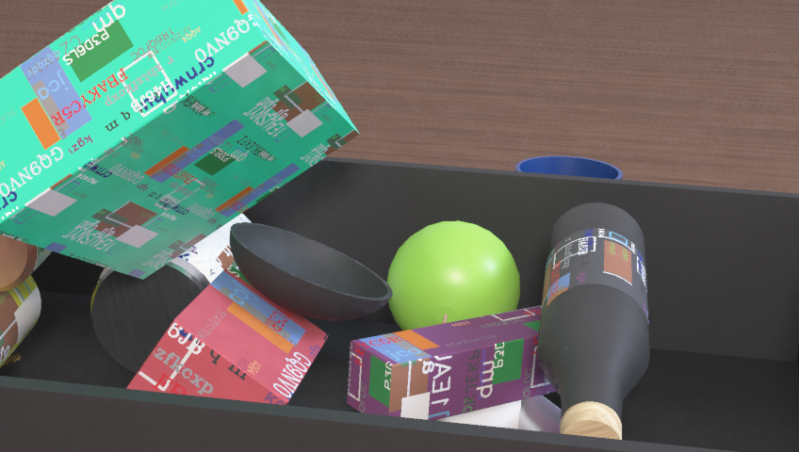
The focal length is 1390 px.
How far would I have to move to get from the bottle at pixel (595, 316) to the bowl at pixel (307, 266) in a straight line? It's about 195 mm.
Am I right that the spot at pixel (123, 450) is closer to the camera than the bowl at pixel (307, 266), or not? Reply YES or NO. YES
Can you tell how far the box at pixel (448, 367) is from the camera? Its depth is about 778 mm.
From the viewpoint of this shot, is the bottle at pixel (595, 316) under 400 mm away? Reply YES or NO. NO
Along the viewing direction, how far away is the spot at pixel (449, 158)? Depth: 1421 mm.
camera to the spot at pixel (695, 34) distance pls 2149 mm or so.
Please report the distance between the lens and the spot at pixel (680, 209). Its depth is about 932 mm.
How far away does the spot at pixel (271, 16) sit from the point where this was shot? Roughly 765 mm.
